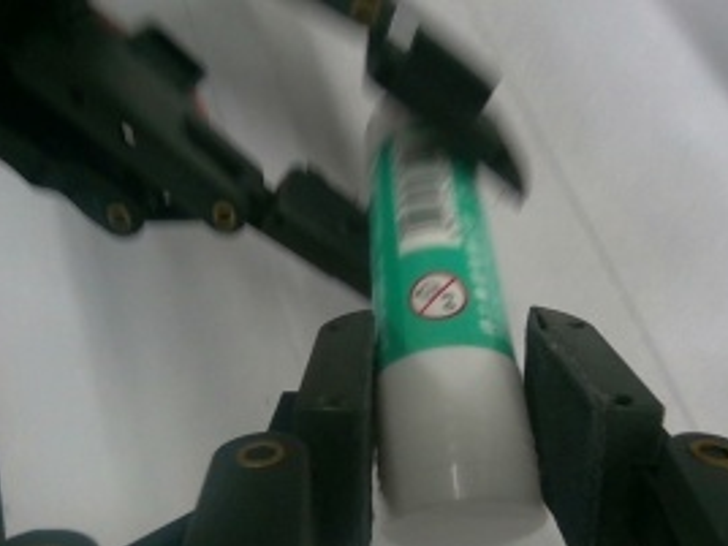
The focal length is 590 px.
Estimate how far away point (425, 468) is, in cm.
7.9
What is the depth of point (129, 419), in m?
0.18
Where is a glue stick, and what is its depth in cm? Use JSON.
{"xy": [457, 449], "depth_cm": 7.9}
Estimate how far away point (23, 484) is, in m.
0.19
